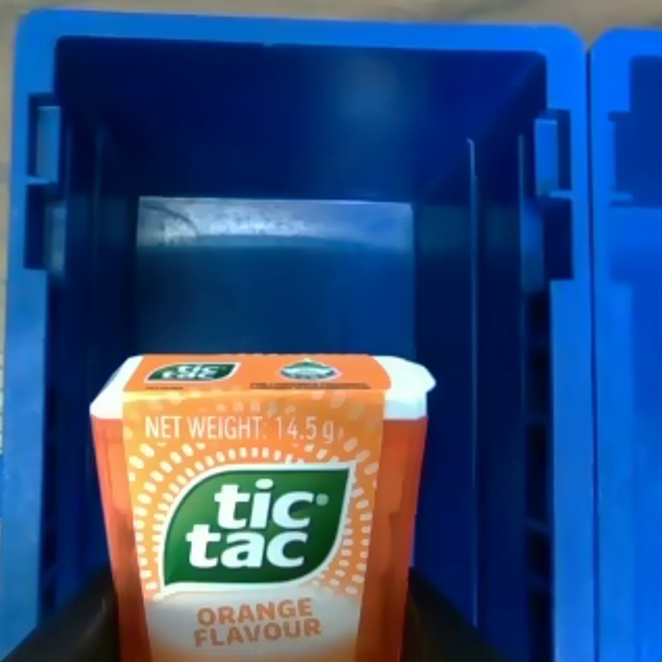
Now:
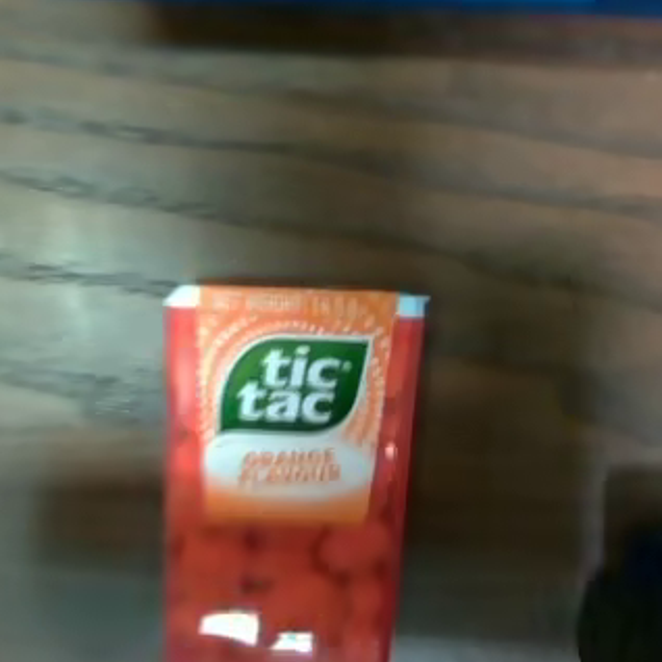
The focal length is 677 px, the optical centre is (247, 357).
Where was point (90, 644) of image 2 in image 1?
out of view
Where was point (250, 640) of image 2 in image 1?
out of view
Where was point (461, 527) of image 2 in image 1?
out of view
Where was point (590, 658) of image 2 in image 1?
on the gripper
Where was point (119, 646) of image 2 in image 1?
out of view
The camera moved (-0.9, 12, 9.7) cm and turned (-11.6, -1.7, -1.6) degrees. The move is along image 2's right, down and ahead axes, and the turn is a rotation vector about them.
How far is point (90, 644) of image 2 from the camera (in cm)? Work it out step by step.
Match in image 1: out of view, so can't triangulate
Depth ~ 12.5 cm
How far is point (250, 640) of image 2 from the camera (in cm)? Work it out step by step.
Match in image 1: out of view, so can't triangulate
Depth ~ 11.4 cm
